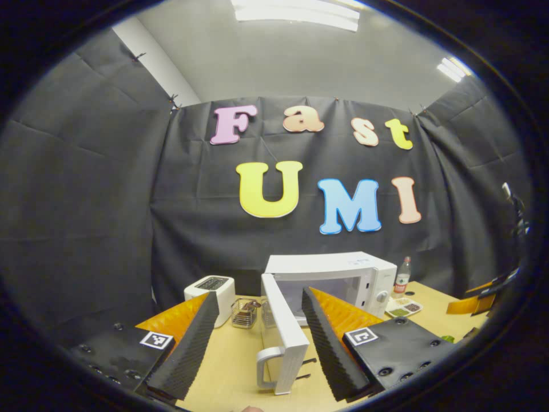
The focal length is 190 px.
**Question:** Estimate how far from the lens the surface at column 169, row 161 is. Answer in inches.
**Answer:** 36.6

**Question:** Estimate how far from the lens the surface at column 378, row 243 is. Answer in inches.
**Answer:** 34.7

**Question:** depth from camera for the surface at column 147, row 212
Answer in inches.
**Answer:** 32.2

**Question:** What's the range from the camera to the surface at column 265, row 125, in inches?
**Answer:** 40.8

